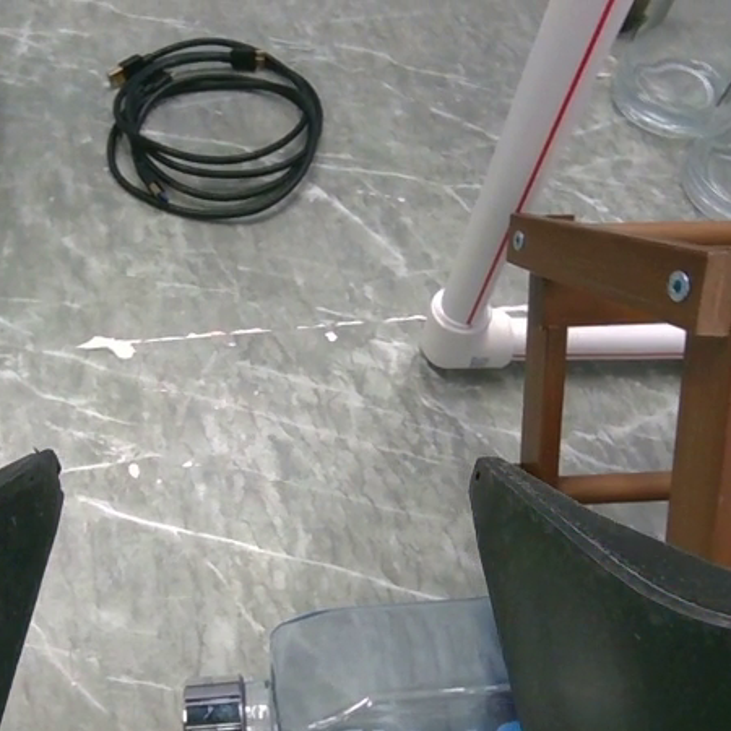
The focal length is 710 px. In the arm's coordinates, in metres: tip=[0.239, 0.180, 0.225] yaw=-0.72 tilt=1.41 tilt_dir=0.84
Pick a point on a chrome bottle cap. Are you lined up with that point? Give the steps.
Chrome bottle cap: at (216, 713)
Spot straight below the gripper: (257, 659)
Offset right in the picture ≈ -0.014 m
Offset up in the picture ≈ -0.032 m
Picture right, in the arm's axes = (cos(yaw), sin(yaw)) = (cos(-0.72), sin(-0.72)) = (0.752, -0.659)
Picture up, in the arm's axes = (-sin(yaw), cos(yaw)) = (0.659, 0.752)
Move = offset right * picture right + offset up * picture up = -0.014 * (0.752, -0.659) + (-0.032) * (0.659, 0.752) = (-0.032, -0.015) m
Target = tip + move = (0.239, 0.180) + (-0.032, -0.015) = (0.207, 0.165) m
Length of the move = sqrt((-0.032)^2 + (-0.015)^2) = 0.035 m
Lined up (within 0.02 m)? 0.035 >= 0.02, so no
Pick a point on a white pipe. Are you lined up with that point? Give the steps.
White pipe: at (566, 88)
Spot straight below the gripper: (257, 659)
Offset right in the picture ≈ 0.105 m
Offset up in the picture ≈ 0.158 m
Picture right, in the arm's axes = (cos(yaw), sin(yaw)) = (cos(-0.72), sin(-0.72)) = (0.752, -0.659)
Picture up, in the arm's axes = (-sin(yaw), cos(yaw)) = (0.659, 0.752)
Move = offset right * picture right + offset up * picture up = 0.105 * (0.752, -0.659) + 0.158 * (0.659, 0.752) = (0.183, 0.050) m
Target = tip + move = (0.239, 0.180) + (0.183, 0.050) = (0.422, 0.230) m
Length of the move = sqrt(0.183^2 + 0.050^2) = 0.190 m
Lined up (within 0.02 m)? 0.190 >= 0.02, so no
